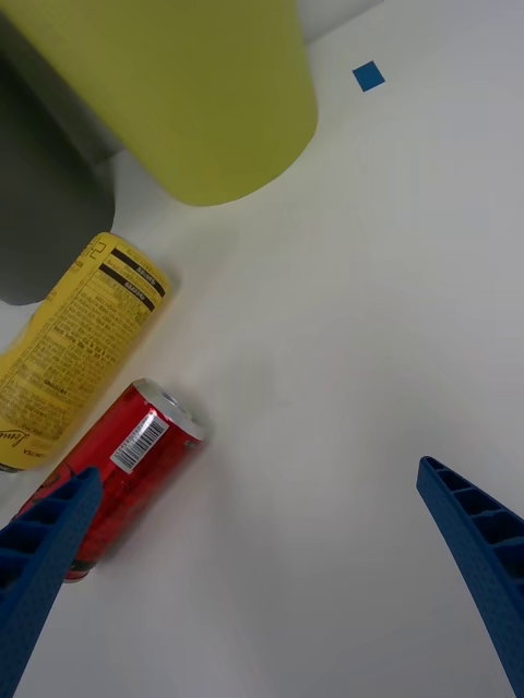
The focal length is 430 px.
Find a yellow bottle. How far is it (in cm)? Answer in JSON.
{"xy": [95, 313], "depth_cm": 27.9}
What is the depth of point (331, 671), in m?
0.182
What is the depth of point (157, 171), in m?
0.352
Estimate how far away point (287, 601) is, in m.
0.201
